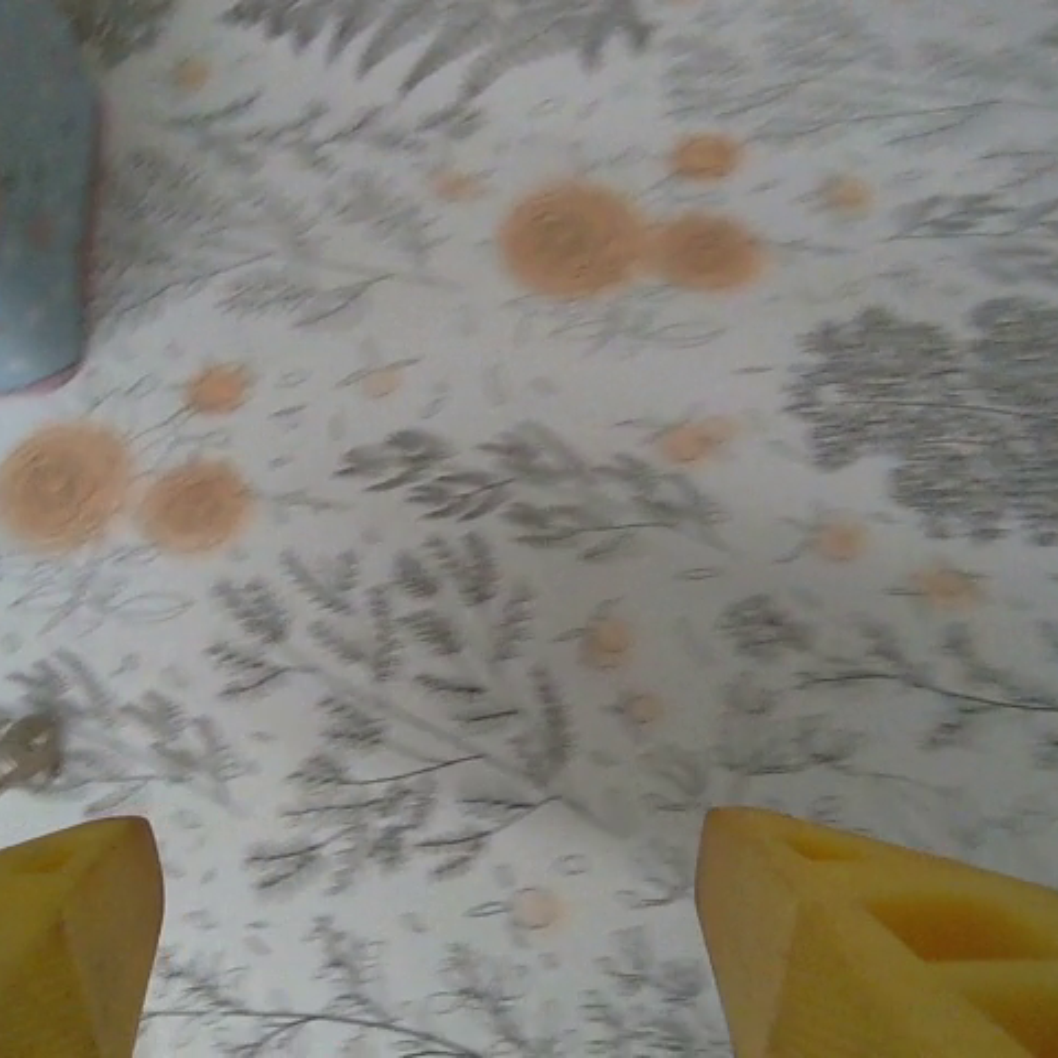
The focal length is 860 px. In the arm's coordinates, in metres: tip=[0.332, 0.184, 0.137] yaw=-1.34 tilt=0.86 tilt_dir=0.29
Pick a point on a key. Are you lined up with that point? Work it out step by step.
Key: pixel (27, 754)
Spot straight below the gripper: (460, 884)
Error right in the picture ~ -0.112 m
Error up in the picture ~ 0.032 m
Picture right, in the arm's axes = (cos(yaw), sin(yaw)) = (cos(-1.34), sin(-1.34)) = (0.229, -0.973)
Picture up, in the arm's axes = (-sin(yaw), cos(yaw)) = (0.973, 0.229)
Move = error right * picture right + error up * picture up = -0.112 * (0.229, -0.973) + 0.032 * (0.973, 0.229) = (0.005, 0.116) m
Target = tip + move = (0.332, 0.184) + (0.005, 0.116) = (0.337, 0.300) m
Length of the move = sqrt(0.005**2 + 0.116**2) = 0.116 m
Lined up (within 0.02 m)? 0.116 >= 0.02, so no
